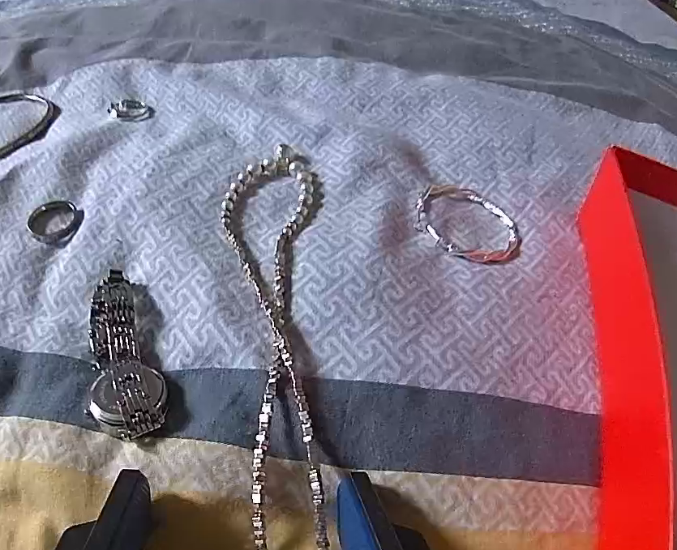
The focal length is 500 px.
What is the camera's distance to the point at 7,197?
0.178 meters

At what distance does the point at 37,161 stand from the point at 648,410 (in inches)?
9.60

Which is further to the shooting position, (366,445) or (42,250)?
(42,250)

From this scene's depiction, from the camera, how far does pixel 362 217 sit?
17.3cm

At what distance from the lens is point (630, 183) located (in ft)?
0.540

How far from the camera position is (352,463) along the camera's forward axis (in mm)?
119

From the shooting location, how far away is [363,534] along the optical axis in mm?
85

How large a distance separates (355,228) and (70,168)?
125 mm

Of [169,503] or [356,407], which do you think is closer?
[169,503]

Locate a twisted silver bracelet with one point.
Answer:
(466, 223)

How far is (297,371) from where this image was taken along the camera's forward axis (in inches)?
5.26

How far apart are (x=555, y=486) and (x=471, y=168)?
128 millimetres

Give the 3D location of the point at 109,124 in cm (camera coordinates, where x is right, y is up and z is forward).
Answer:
(-10.4, 7.5, 21.2)

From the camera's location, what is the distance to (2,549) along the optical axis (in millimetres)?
94

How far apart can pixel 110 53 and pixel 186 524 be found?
0.893 feet

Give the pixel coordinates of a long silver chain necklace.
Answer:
(284, 419)

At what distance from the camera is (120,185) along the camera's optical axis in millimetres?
183

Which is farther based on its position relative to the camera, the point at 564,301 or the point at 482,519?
the point at 564,301

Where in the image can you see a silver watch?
[122,362]

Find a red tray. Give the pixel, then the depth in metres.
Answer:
(629,388), 0.119 metres

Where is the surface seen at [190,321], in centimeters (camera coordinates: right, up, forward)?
(-4.3, -1.4, 14.2)
